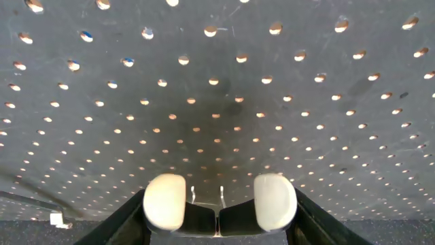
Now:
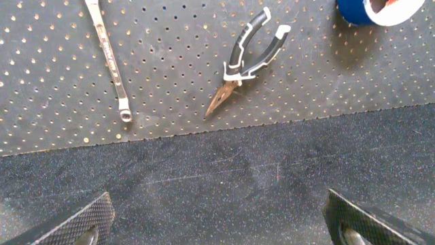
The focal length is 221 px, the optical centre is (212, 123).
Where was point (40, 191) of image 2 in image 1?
out of view
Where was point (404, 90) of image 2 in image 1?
out of view
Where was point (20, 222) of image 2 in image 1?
out of view
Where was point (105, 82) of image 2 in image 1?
[23, 189]
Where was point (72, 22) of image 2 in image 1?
out of view
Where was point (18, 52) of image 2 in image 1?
out of view
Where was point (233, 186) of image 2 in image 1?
out of view
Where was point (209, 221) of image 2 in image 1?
out of view
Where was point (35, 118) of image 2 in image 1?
out of view
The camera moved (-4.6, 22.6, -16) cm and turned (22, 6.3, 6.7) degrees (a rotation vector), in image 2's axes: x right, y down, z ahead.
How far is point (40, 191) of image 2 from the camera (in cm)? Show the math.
Same point in image 1: out of view, so can't triangulate
Estimated depth ≈ 28.9 cm
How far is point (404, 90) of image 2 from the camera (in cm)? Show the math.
Same point in image 1: out of view, so can't triangulate
Estimated depth ≈ 40.0 cm
